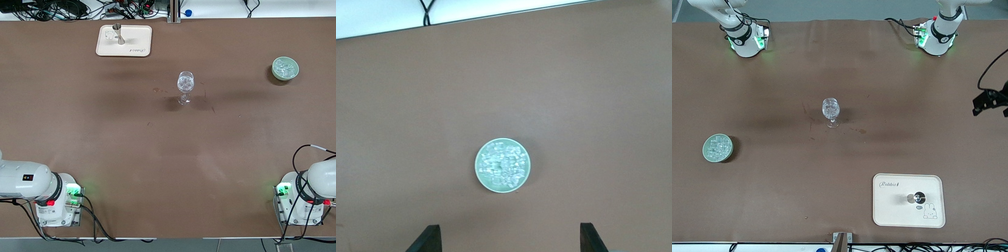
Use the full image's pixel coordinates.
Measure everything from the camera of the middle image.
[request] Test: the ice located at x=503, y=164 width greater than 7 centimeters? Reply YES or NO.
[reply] YES
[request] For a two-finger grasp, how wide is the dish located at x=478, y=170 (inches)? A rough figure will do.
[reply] about 5 inches
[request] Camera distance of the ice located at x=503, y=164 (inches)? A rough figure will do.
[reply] about 24 inches
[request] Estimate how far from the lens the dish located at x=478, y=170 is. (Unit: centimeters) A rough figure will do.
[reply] about 59 centimeters
